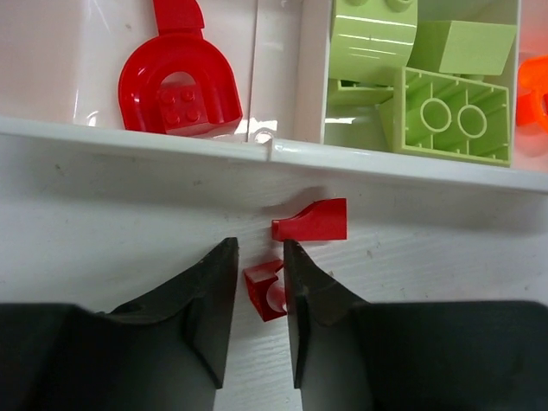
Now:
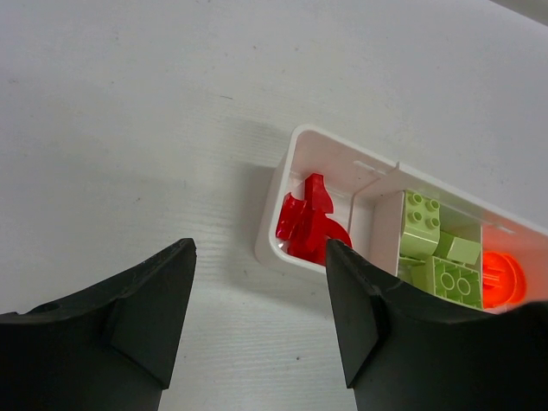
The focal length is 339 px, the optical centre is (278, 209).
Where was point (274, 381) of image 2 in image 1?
hidden
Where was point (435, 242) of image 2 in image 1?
[406, 43]
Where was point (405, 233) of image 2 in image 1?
[338, 34]
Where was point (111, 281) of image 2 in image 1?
on the gripper
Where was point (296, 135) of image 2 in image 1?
out of view
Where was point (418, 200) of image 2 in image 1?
out of view
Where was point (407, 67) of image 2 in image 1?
out of view
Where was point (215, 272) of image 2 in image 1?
[2, 181]
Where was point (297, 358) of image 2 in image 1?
hidden
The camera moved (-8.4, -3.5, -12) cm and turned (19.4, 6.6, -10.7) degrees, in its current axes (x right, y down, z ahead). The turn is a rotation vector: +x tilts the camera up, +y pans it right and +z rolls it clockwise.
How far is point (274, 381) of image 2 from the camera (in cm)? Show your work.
Same point in image 1: hidden, so can't triangulate
Estimated depth ≈ 23.7 cm
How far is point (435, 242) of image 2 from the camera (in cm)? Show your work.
Same point in image 1: (406, 43)
Lens distortion: small
Corrected for the turn = (406, 43) rotated by (-19.4, -6.6, 10.7) degrees = (369, 191)
Disparity in x = 369 - 435 = -66 px
Pixels from centre = 369 - 278 = 91 px
Depth = (focal length · move right - pixels from centre · move ahead) / disparity = (339 · (-8.4) - 91 · (-12)) / (-66) = (-2847.6 - (-1092)) / (-66) = -1755.6 / (-66) = 26.6 cm
